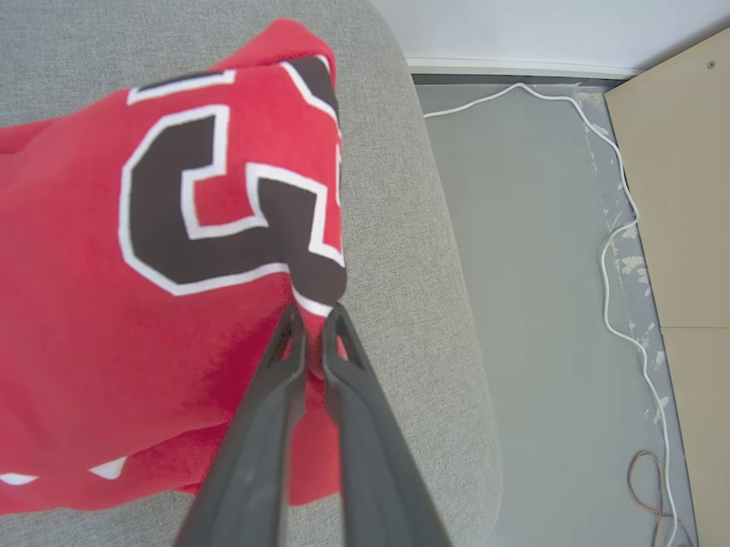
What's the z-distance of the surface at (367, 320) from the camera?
about 26 centimetres

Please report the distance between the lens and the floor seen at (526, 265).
about 70 centimetres

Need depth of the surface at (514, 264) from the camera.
about 69 centimetres

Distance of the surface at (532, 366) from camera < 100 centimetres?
yes

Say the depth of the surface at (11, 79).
about 18 centimetres

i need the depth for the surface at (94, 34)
about 20 centimetres

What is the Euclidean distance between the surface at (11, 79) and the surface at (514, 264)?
about 69 centimetres

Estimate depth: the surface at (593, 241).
about 76 centimetres

